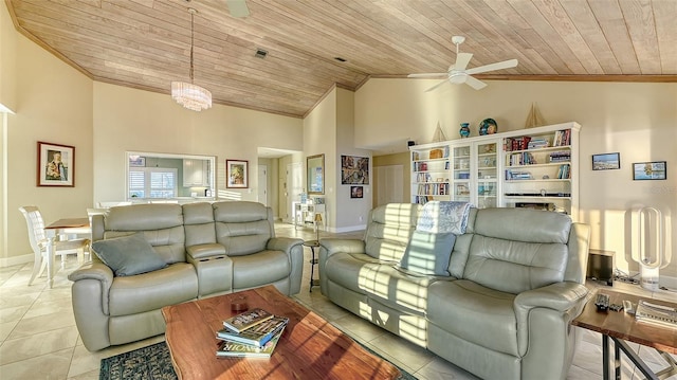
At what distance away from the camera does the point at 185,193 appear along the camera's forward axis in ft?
25.7

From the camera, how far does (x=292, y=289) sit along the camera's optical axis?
3205mm

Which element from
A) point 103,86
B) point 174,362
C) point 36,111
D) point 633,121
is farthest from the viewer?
point 103,86

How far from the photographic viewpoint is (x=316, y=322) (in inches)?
68.5

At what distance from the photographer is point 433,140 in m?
5.99

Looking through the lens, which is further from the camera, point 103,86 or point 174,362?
point 103,86

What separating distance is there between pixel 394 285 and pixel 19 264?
596 centimetres

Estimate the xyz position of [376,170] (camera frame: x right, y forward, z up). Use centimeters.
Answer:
(121, 954, 61)

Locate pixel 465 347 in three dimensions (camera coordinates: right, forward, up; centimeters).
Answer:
(80, 186, -99)

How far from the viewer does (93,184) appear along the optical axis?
6.00 m

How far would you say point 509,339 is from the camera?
1.68 meters

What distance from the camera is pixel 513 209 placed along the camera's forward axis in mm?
2412

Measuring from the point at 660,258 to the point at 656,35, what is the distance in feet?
8.99

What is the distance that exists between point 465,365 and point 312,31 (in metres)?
4.70

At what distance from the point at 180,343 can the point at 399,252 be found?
1991 millimetres

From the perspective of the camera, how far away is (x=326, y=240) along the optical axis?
319 cm

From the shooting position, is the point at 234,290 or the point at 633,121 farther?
the point at 633,121

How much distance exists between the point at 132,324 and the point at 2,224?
4.24 m

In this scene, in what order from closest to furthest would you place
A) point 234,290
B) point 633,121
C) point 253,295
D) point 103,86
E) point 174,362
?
point 174,362
point 253,295
point 234,290
point 633,121
point 103,86

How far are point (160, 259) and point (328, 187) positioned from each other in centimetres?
524

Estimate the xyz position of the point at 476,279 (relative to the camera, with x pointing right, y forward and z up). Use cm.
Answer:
(108, 231, -70)

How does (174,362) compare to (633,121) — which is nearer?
(174,362)

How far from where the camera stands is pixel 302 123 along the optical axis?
29.3ft
